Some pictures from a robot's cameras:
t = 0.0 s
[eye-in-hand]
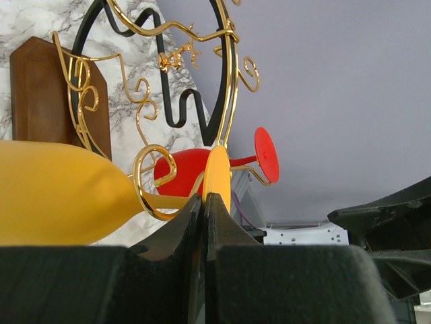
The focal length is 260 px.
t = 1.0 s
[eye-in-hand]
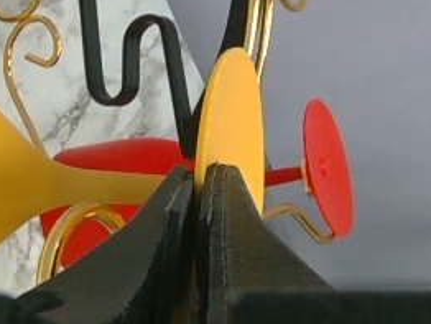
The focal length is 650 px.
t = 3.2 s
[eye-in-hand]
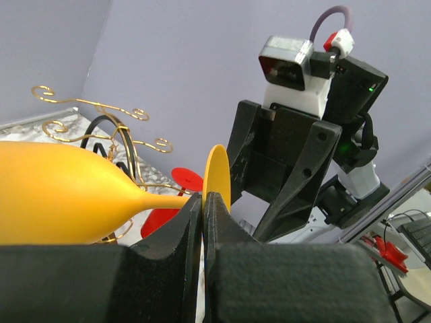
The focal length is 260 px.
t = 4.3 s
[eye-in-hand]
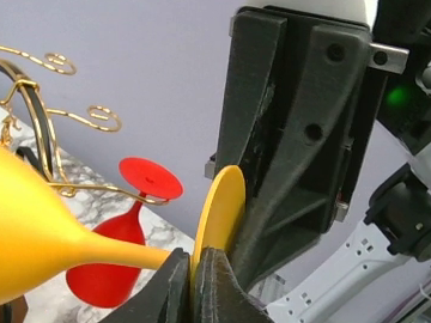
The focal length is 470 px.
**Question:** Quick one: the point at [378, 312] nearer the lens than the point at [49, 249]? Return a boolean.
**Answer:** False

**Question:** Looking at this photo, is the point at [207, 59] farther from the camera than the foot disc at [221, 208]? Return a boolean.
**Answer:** True

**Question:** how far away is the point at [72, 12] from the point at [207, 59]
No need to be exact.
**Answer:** Approximately 263 millimetres.

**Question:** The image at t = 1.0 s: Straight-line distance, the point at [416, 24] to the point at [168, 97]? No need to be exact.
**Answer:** ~274 millimetres

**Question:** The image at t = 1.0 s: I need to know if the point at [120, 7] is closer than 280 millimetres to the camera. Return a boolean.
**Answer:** False

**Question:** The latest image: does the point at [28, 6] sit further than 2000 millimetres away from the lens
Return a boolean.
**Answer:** False

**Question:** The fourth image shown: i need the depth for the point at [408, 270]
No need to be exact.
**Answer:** Roughly 882 millimetres from the viewpoint.

